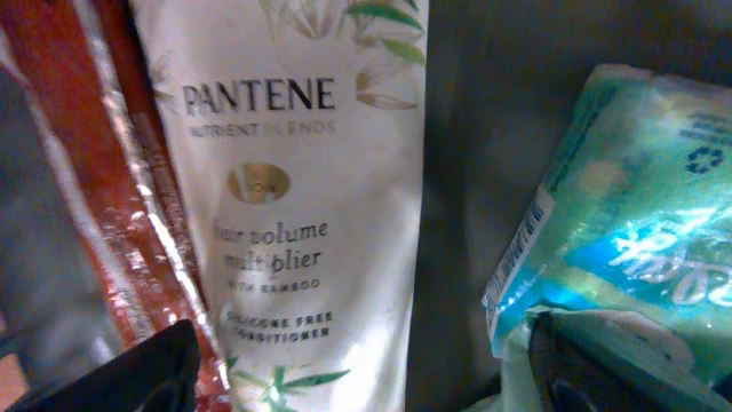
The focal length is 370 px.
Operator: In this image, is the teal plastic pack at column 619, row 229 over 100 millimeters away from the camera?
a: Yes b: No
Robot: b
Operator: Need to know the nearer one: the white Pantene tube at column 309, row 196 or the point at column 422, row 388.
a: the white Pantene tube at column 309, row 196 b: the point at column 422, row 388
Robot: a
Operator: The red shiny packet at column 109, row 206 — depth?
a: 94 millimeters b: 65 millimeters c: 197 millimeters d: 136 millimeters
Robot: a
